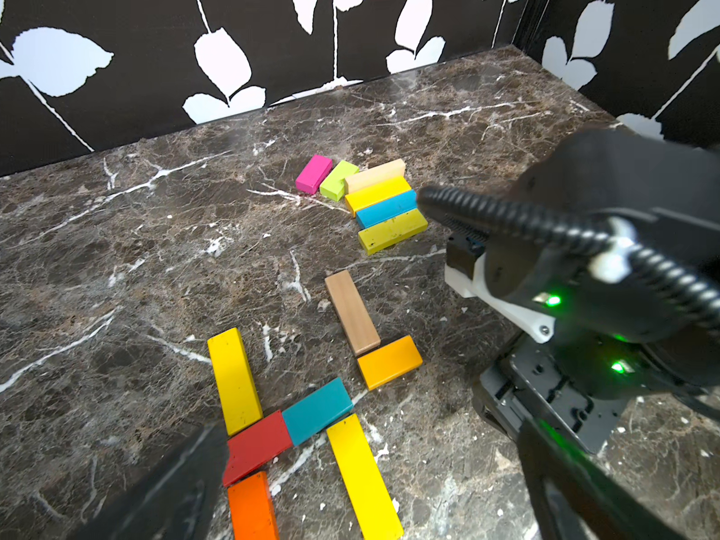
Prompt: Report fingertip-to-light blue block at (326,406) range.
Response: 20.0 centimeters

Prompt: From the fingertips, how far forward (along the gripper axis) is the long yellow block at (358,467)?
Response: 9.2 centimeters

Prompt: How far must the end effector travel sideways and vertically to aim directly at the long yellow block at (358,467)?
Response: 0.7 centimeters left / 17.2 centimeters down

